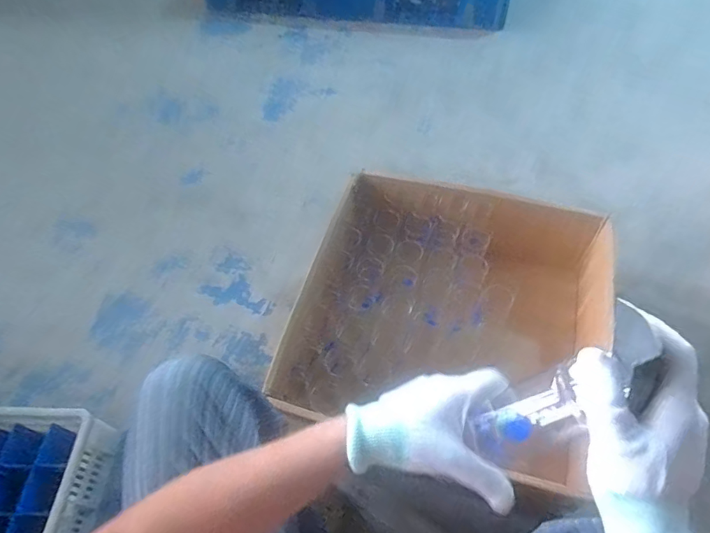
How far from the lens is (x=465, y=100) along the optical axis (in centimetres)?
149.3

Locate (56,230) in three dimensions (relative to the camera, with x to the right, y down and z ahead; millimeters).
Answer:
(-843, -102, 1308)

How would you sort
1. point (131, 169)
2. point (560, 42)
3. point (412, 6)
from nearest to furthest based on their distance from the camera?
point (131, 169), point (560, 42), point (412, 6)

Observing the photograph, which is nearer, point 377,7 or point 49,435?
point 49,435

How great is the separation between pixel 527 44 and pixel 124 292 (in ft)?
5.07

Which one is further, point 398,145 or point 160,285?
point 398,145

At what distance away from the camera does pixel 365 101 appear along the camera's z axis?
1.55 metres

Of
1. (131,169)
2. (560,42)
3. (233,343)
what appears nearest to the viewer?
(233,343)

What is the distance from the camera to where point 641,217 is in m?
1.18

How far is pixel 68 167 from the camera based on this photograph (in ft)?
4.63

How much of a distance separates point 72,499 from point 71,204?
907mm

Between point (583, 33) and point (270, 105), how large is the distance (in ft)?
3.71

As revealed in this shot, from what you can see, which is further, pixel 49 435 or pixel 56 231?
pixel 56 231

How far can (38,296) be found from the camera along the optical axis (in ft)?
3.77

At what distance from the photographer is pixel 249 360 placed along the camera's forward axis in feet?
3.34

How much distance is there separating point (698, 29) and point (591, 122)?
2.563 feet

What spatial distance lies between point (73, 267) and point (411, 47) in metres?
1.38

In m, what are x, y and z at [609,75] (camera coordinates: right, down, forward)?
(0.810, -0.605, 1.473)

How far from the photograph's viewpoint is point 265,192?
4.286 ft

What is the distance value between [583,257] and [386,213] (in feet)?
1.43

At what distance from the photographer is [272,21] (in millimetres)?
1912

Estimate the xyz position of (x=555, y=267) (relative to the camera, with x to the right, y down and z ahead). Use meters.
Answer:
(0.440, 0.002, 1.018)

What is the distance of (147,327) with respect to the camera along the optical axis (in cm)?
108.7
